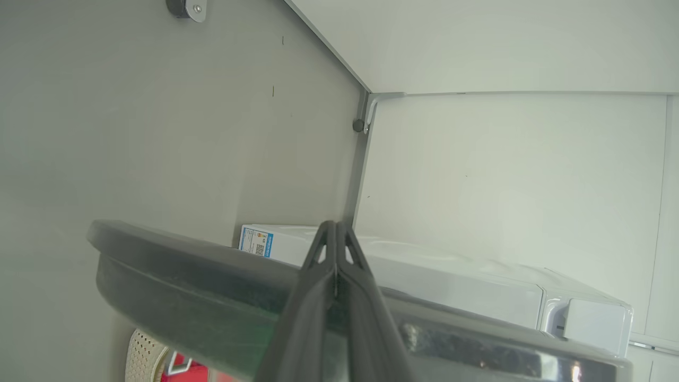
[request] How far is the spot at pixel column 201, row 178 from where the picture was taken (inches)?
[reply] About 20.4 in
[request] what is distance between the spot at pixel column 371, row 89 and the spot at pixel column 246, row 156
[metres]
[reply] About 0.650 m
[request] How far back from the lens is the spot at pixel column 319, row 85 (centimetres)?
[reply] About 82.7 cm
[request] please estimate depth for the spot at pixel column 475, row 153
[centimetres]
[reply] About 89.1 cm
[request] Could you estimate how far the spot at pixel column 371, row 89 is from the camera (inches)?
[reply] About 41.0 in
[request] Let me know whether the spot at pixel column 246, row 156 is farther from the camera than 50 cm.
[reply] Yep
